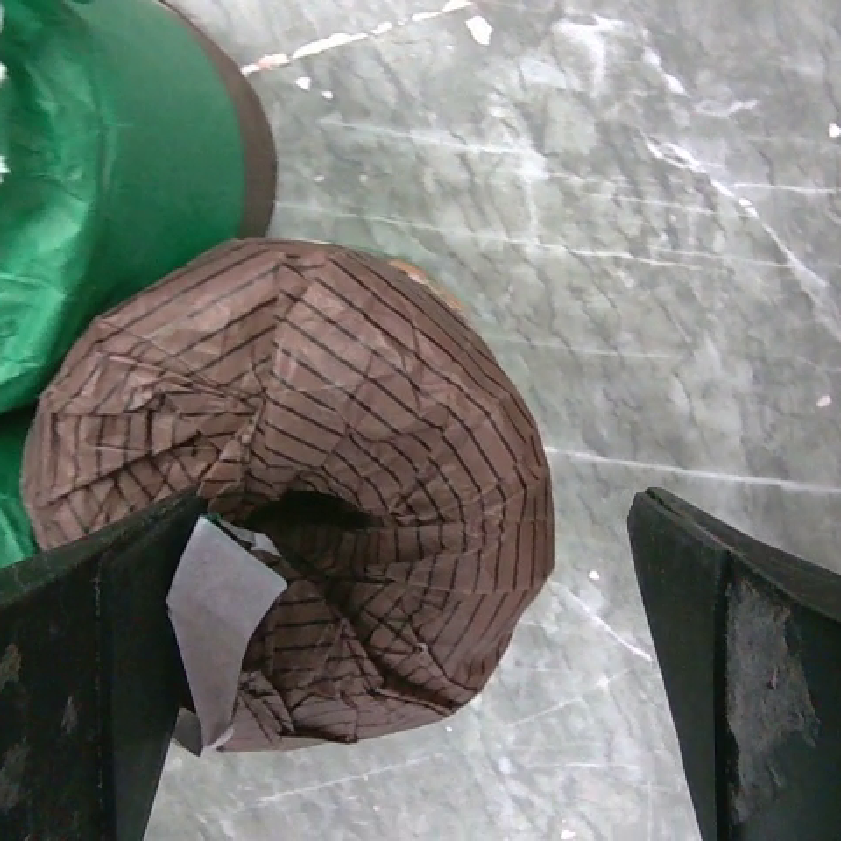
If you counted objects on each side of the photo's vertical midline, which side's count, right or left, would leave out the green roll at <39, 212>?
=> right
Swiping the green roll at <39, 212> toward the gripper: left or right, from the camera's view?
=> right
